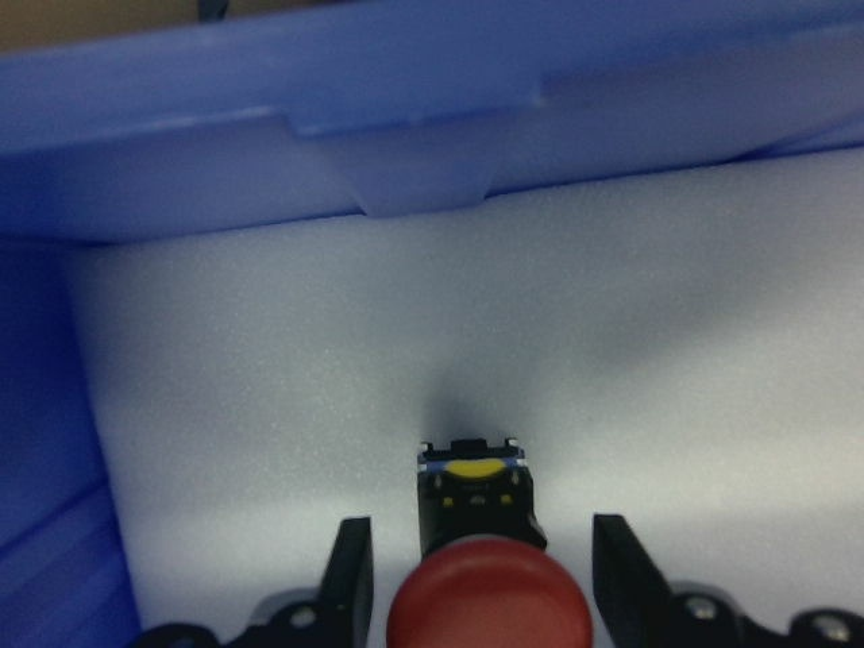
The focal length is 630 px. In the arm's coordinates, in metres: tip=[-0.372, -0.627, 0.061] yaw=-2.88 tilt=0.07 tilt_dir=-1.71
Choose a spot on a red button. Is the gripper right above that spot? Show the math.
Red button: pixel (485, 600)
Going straight down, the gripper lands at: (480, 550)
Offset right in the image ≈ -0.003 m
Offset up in the image ≈ 0.010 m (as if seen from straight overhead; perspective puts the point's pixel below the landing spot)
Image right, in the arm's axes = (cos(yaw), sin(yaw)) = (cos(-2.88), sin(-2.88)) = (-0.966, -0.259)
Image up, in the arm's axes = (-sin(yaw), cos(yaw)) = (0.259, -0.966)
Move = offset right × image right + offset up × image up = -0.003 × (-0.966, -0.259) + 0.010 × (0.259, -0.966) = (0.005, -0.009) m
Goal = tip + move = (-0.372, -0.627) + (0.005, -0.009) = (-0.367, -0.636) m
Length of the move = √(0.005² + (-0.009)²) = 0.010 m
Lined up (within 0.02 m)? 0.010 < 0.02, so yes
